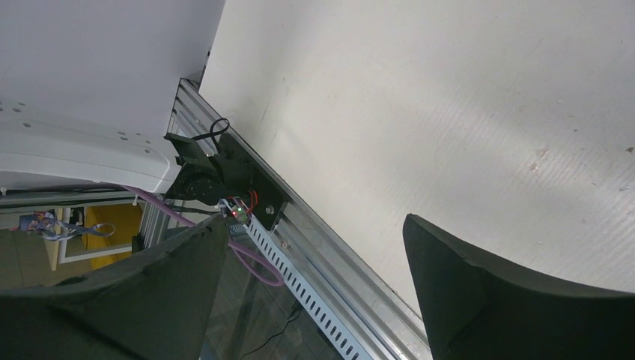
### What's the extra depth of point <360, 165> beyond point <422, 54> (centimetres)? Number only.
5.7

### Judging by depth only, is point <372, 329> nearer to the viewer than point <16, 271>? (yes/no)
Yes.

### From where this photo was taken, how far away is point <37, 205> (centimetres)? Number only.
63.4

### Tell me the distance from the viewpoint to point <419, 100>. Report lengths in centimetres. Number only.
34.2

